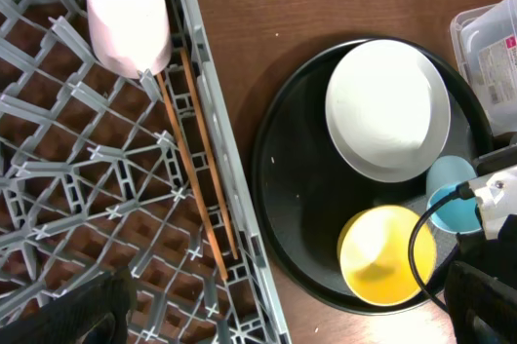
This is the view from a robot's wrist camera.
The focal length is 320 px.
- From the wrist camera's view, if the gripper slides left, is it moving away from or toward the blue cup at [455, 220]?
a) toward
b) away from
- b
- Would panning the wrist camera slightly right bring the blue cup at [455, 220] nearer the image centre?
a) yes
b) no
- a
